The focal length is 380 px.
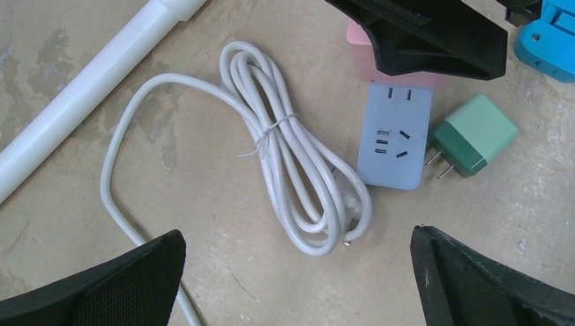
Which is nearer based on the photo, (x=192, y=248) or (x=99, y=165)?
(x=192, y=248)

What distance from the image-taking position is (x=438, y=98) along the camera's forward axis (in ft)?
0.902

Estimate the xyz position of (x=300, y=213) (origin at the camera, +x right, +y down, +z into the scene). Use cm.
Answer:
(1.0, 3.6, 26.9)

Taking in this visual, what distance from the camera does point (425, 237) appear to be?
0.125m

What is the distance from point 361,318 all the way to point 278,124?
0.496ft

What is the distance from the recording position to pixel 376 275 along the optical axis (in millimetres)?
268

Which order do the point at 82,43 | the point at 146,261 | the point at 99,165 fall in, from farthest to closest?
the point at 82,43, the point at 99,165, the point at 146,261

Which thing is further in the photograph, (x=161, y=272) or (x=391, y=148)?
(x=391, y=148)

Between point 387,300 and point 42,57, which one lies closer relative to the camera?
point 387,300

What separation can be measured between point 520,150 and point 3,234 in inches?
16.66

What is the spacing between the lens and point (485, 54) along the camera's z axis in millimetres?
147

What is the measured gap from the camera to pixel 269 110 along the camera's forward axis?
0.289m

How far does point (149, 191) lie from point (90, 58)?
0.132 m

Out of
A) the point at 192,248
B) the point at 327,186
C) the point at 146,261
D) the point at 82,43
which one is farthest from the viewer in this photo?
the point at 82,43

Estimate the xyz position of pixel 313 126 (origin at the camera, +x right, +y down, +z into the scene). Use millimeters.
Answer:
(21, -29, 293)

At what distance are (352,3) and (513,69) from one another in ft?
0.641

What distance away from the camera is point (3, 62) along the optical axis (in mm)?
367

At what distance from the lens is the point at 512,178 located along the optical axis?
25.6 centimetres

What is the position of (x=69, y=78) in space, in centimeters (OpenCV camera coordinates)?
(-18.9, -7.4, 34.9)

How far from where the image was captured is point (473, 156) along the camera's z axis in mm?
239

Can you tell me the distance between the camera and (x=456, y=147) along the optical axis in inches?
9.58

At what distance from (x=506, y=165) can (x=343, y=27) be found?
16.3cm

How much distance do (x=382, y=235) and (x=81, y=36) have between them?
31.1 cm
